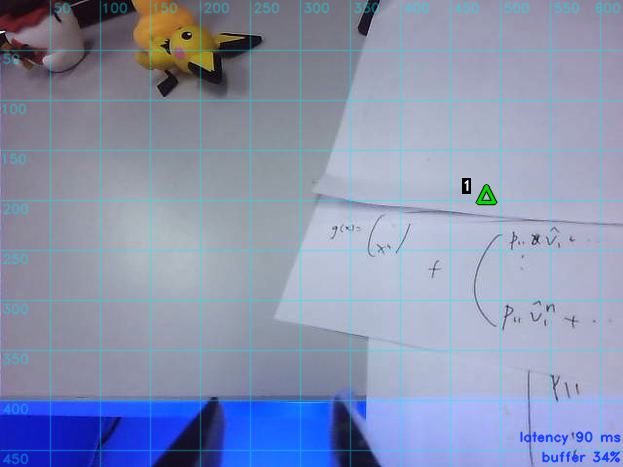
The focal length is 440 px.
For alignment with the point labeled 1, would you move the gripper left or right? right
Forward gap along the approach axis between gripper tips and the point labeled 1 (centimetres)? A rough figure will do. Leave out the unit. 11
